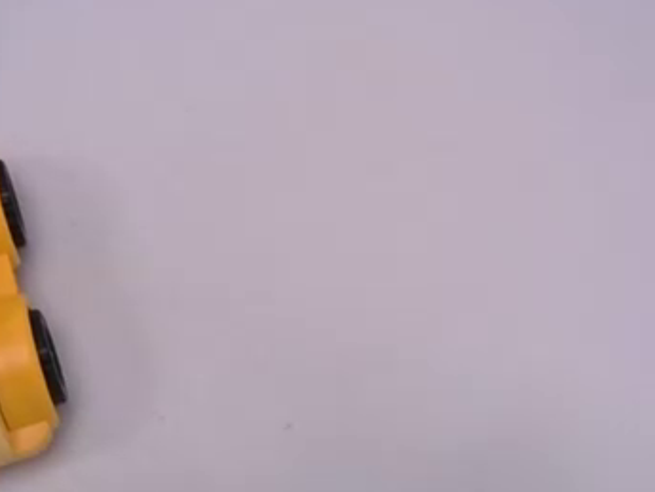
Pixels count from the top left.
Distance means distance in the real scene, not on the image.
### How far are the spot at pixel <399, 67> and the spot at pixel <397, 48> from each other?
approximately 0.3 inches

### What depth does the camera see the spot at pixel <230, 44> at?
approximately 10.6 inches

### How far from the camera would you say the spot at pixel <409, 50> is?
approximately 11.3 inches

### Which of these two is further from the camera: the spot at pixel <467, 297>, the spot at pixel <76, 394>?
the spot at pixel <467, 297>

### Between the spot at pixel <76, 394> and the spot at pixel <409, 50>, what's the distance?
approximately 6.8 inches

